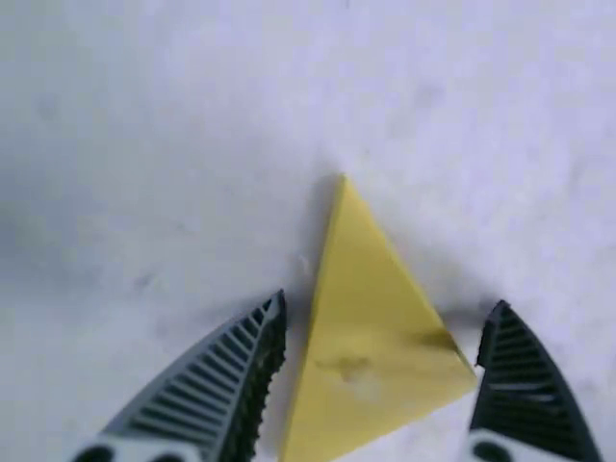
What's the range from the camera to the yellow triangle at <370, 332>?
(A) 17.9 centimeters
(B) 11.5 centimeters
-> B
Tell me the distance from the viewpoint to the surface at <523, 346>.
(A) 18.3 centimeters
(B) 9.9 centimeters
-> B
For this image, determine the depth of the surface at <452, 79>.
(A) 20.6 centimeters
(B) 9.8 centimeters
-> B
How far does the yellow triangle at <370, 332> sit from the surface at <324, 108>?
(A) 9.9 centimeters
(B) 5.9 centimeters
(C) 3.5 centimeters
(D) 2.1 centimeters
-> B
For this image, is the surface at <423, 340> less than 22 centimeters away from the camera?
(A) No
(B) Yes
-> B
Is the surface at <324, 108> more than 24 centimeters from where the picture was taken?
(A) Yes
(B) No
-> B
